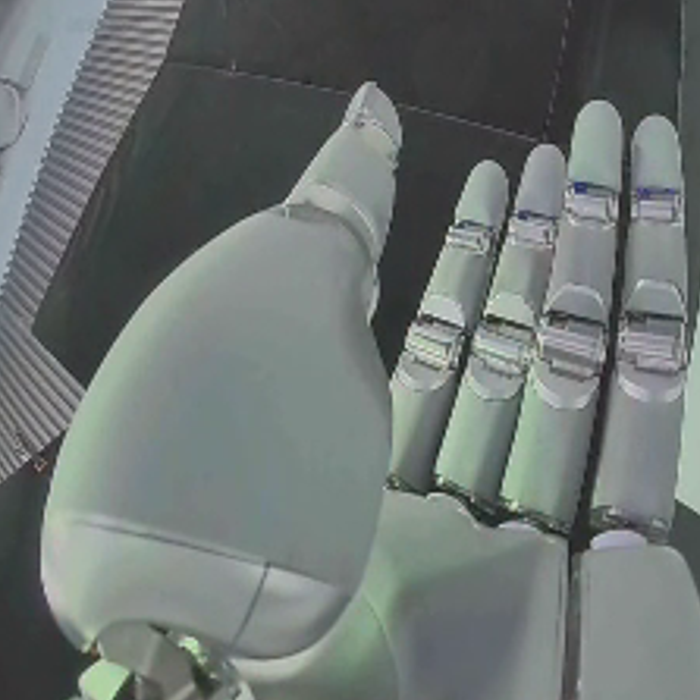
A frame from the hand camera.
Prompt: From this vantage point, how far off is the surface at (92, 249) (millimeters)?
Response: Somewhere near 1060 millimeters.

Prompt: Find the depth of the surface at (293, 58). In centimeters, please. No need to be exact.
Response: About 84 centimeters from the camera.

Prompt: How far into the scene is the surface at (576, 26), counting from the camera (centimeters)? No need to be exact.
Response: It's about 61 centimeters away.

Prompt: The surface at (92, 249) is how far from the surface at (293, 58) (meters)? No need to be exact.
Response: Looks like 0.71 meters.

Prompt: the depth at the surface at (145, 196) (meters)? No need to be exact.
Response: It's about 0.99 meters away.

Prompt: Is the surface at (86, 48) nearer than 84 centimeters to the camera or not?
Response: no

